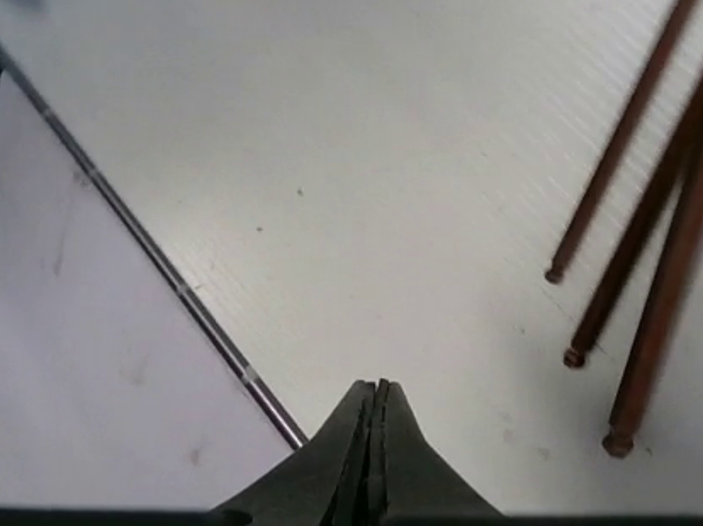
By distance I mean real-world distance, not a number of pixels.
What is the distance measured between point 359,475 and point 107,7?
0.352 metres

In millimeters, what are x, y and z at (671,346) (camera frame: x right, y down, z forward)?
(108, 28, 215)

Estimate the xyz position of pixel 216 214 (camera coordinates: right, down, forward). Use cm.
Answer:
(-6.8, -2.4, 35.1)

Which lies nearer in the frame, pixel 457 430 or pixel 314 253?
pixel 457 430

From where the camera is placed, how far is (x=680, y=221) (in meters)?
0.198

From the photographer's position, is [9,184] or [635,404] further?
[9,184]

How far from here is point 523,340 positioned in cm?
25.1

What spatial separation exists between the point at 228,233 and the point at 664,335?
8.62 inches

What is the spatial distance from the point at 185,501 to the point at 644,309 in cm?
32.4

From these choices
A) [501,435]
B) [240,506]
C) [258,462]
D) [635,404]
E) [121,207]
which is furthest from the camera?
[121,207]

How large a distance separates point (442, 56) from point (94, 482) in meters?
0.416

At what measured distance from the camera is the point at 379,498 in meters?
0.081

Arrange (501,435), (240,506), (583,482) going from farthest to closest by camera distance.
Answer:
(501,435)
(583,482)
(240,506)

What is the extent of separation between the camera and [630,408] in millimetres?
220

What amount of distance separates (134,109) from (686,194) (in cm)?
29.0

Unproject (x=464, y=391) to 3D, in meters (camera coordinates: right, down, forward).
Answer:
(0.047, 0.054, 0.273)

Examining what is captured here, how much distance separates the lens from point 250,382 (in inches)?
14.16

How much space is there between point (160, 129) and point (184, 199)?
0.038 meters

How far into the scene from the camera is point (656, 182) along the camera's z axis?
0.208 m

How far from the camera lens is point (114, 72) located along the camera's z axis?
1.251ft

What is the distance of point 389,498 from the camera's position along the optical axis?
0.080 meters

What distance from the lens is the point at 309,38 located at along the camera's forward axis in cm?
29.0

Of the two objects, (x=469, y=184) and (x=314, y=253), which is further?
(x=314, y=253)
